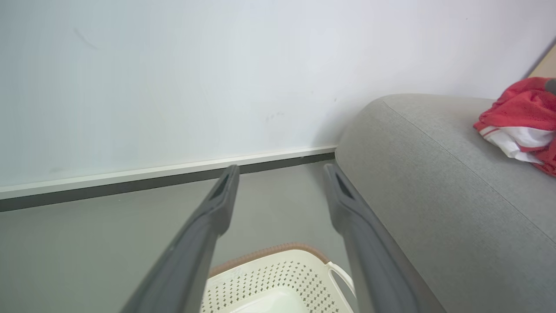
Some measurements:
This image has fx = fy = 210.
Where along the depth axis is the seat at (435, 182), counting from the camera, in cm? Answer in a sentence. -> The camera sees the seat at (435, 182) at a depth of 39.9 centimeters.
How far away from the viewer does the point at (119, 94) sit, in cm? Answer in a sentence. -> Measured from the camera, the point at (119, 94) is 37.9 centimeters away.
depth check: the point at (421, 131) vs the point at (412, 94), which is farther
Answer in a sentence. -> Of the two, the point at (421, 131) and the point at (412, 94), the farther is the point at (412, 94).
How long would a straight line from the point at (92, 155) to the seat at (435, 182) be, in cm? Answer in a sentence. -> Going straight from the point at (92, 155) to the seat at (435, 182) covers 69.4 centimeters.
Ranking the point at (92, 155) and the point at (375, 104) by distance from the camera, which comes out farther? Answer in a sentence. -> Between the point at (92, 155) and the point at (375, 104), the one lying at greater depth is the point at (375, 104).
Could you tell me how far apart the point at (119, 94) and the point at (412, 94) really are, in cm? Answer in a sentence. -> Measured point to point, the point at (119, 94) and the point at (412, 94) are 67.4 centimeters apart.
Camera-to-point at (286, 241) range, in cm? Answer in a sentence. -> From the lens, the point at (286, 241) is about 53.3 centimeters away.
